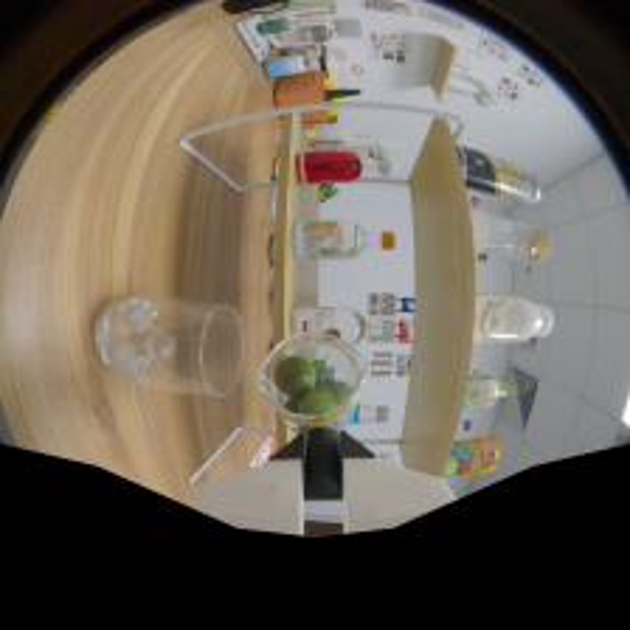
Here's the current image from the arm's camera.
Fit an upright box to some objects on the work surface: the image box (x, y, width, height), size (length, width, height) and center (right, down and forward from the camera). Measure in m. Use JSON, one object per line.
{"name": "clear drinking glass", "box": [96, 295, 149, 102], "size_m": [0.065, 0.064, 0.136], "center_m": [-0.127, 0.023, 0.160]}

